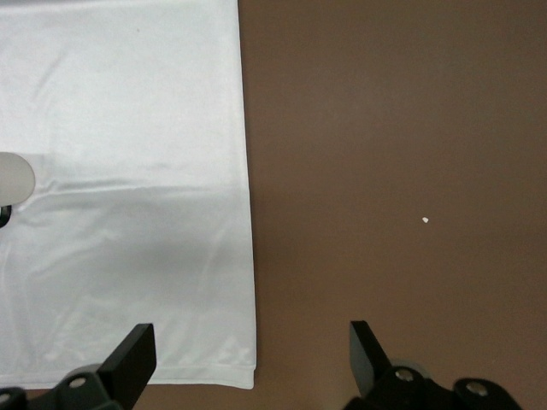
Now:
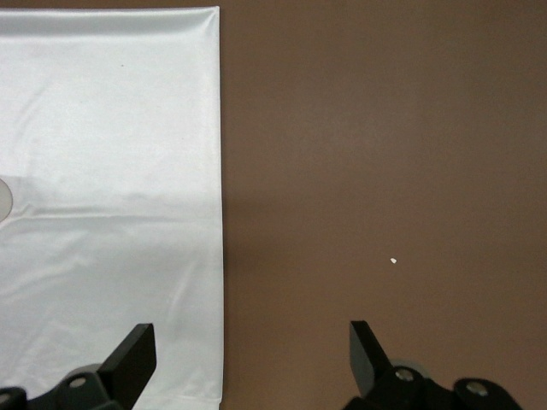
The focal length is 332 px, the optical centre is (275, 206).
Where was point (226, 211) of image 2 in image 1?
[253, 176]
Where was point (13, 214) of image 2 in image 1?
[39, 191]
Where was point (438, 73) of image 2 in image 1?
[469, 17]
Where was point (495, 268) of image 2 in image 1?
[532, 223]
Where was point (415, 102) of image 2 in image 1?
[446, 52]
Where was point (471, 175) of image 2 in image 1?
[506, 126]
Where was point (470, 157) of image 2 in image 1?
[505, 107]
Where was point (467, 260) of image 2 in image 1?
[502, 216]
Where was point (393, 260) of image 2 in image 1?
[425, 219]
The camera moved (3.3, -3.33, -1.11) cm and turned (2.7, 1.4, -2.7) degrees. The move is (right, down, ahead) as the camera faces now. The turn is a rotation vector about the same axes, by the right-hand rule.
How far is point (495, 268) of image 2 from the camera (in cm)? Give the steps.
Same point in image 1: (532, 223)
Lens distortion: small
Without the rotation = (532, 223) rotated by (-2.7, -1.4, 2.7) degrees = (519, 250)
Shift in x = 519 - 495 = 24 px
Pixels from centre = 519 - 275 = 244 px
Depth = (focal length * move right - pixels from centre * move ahead) / shift = (332 * 3.3 - 244 * (-1.11)) / 24 = (1095.6 - (-270.84)) / 24 = 1366.44 / 24 = 56.9 cm
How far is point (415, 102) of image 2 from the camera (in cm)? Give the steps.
Same point in image 1: (446, 52)
Lens distortion: small
Without the rotation = (446, 52) rotated by (-2.7, -1.4, 2.7) degrees = (439, 80)
Shift in x = 439 - 415 = 24 px
Pixels from centre = 439 - 275 = 164 px
Depth = (focal length * move right - pixels from centre * move ahead) / shift = (332 * 3.3 - 164 * (-1.11)) / 24 = (1095.6 - (-182.04)) / 24 = 1277.64 / 24 = 53.2 cm
